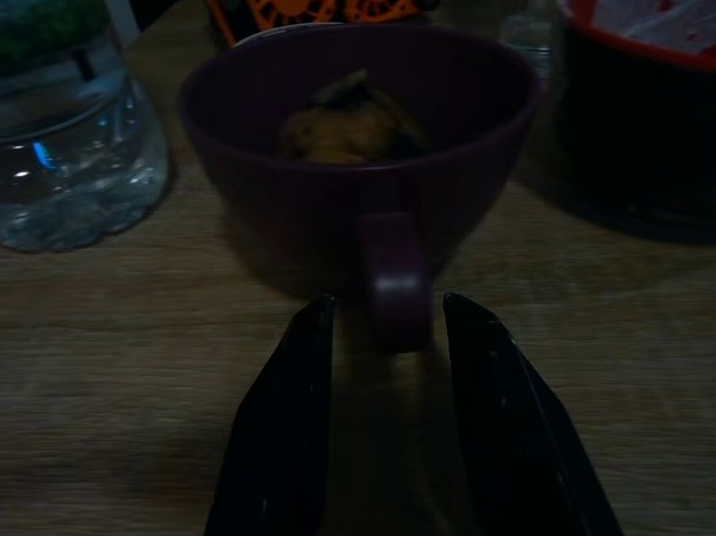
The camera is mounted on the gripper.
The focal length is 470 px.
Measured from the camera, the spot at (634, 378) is 121 millimetres away.
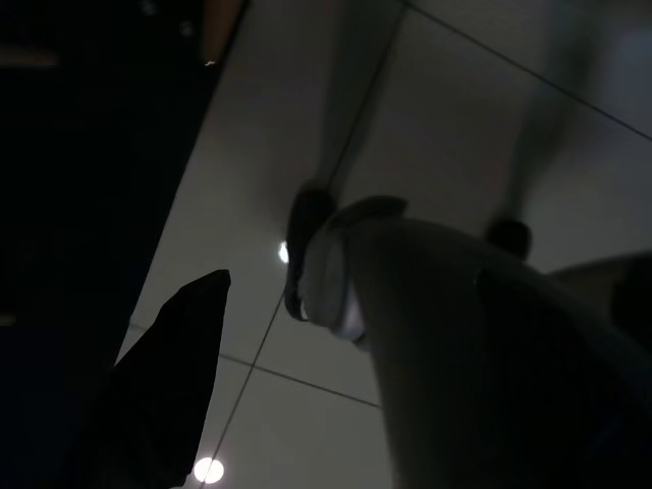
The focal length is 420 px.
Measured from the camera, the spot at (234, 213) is 560 millimetres away.
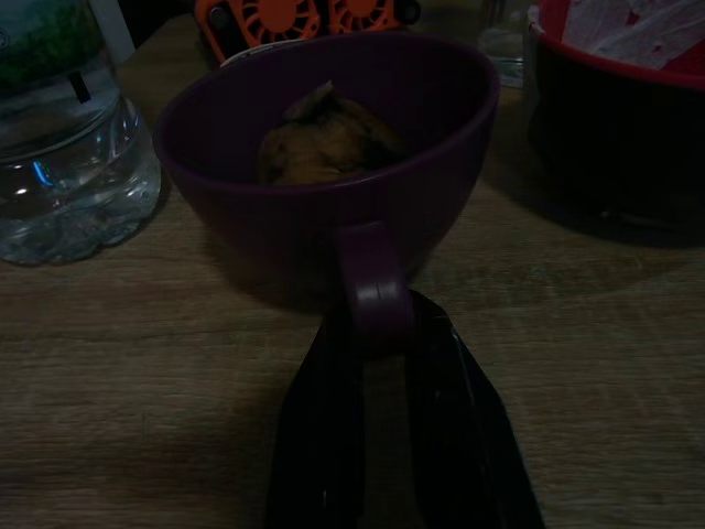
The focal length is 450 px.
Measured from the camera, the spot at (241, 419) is 122 millimetres away.
